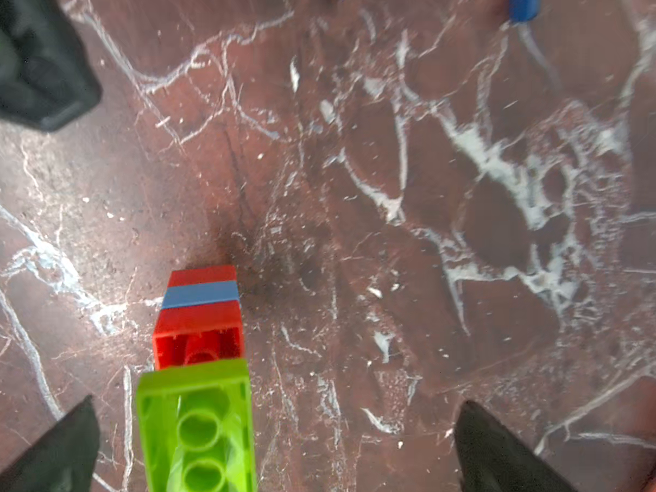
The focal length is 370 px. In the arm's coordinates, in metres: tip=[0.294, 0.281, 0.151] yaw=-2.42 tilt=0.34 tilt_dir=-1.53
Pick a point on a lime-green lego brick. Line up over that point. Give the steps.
Lime-green lego brick: pixel (191, 401)
Going straight down, the gripper lands at: (230, 249)
Offset right in the image ≈ -0.022 m
Offset up in the image ≈ -0.004 m
Image right, in the arm's axes = (cos(yaw), sin(yaw)) = (cos(-2.42), sin(-2.42)) = (-0.751, -0.661)
Image up, in the arm's axes = (-sin(yaw), cos(yaw)) = (0.661, -0.751)
Move = offset right × image right + offset up × image up = -0.022 × (-0.751, -0.661) + (-0.004) × (0.661, -0.751) = (0.014, 0.018) m
New position = tip + move = (0.294, 0.281) + (0.014, 0.018) = (0.308, 0.299) m
Length of the move = √(0.014² + 0.018²) = 0.023 m
Lined up before moving (within 0.02 m)? 0.023 ≥ 0.02, so no
